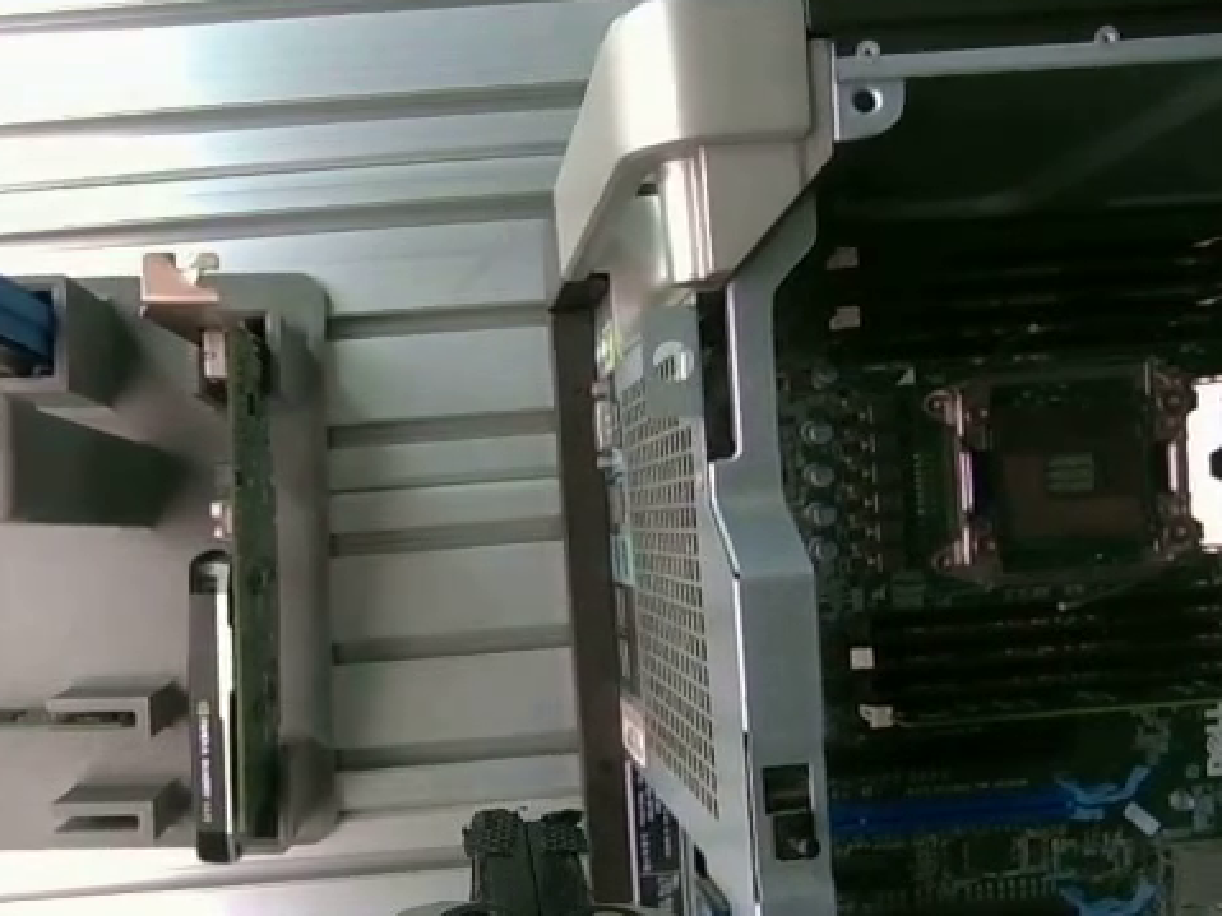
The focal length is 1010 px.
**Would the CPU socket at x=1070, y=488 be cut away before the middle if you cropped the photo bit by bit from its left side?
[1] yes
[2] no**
2

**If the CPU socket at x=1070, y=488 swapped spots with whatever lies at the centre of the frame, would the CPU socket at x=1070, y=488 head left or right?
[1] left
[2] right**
1

